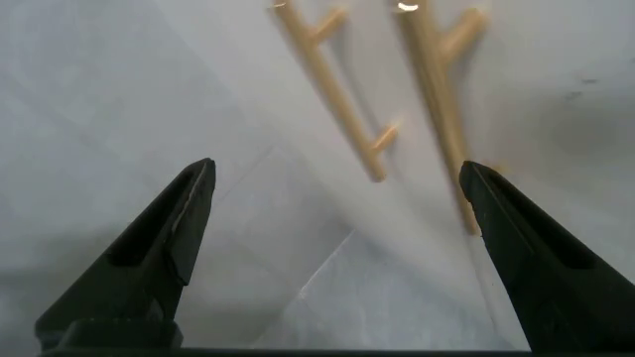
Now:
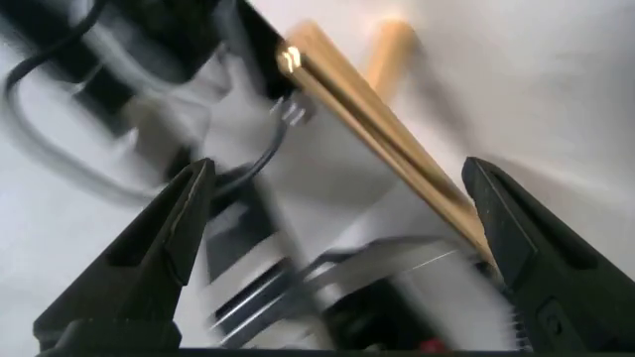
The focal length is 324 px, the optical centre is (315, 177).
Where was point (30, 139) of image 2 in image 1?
out of view
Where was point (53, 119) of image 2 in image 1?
out of view
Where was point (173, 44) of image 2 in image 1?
out of view
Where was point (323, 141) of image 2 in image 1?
[208, 278]
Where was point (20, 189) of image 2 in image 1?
out of view
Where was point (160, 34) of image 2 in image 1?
out of view
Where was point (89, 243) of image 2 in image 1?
out of view
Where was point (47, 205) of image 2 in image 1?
out of view
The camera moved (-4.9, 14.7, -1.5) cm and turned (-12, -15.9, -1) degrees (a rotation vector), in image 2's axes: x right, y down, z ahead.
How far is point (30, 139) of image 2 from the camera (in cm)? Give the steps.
Same point in image 1: out of view, so can't triangulate
Depth ≈ 53.9 cm
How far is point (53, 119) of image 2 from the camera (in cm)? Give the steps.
Same point in image 1: out of view, so can't triangulate
Depth ≈ 53.3 cm
